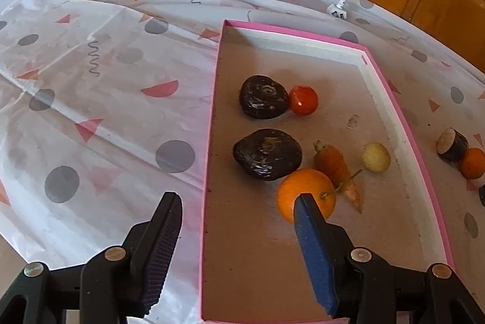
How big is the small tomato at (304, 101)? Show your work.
Actual size: about 2.8 cm
Edges: (304, 85), (304, 116)
Size in pixels = 116 - 85 = 31 px
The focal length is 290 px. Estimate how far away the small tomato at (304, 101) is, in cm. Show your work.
Distance from the camera = focal length * actual size / size in pixels = 290 * 2.8 / 31 = 26.2 cm
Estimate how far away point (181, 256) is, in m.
0.17
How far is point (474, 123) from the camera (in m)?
0.35
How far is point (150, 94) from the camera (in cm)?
26.2
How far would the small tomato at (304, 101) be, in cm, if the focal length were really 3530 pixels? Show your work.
Distance from the camera = focal length * actual size / size in pixels = 3530 * 2.8 / 31 = 318.8 cm
